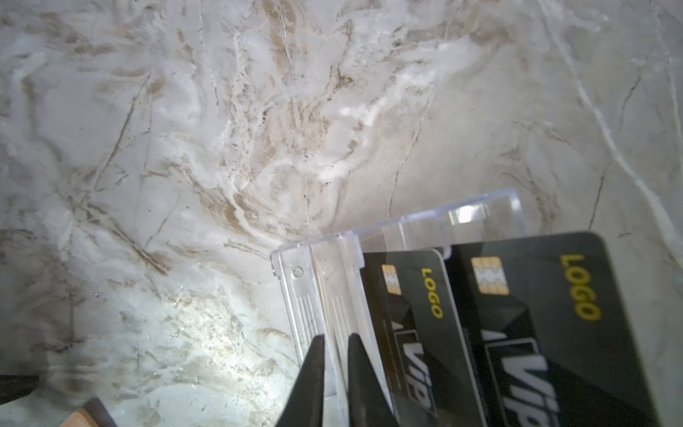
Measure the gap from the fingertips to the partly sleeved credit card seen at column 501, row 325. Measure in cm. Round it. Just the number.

6

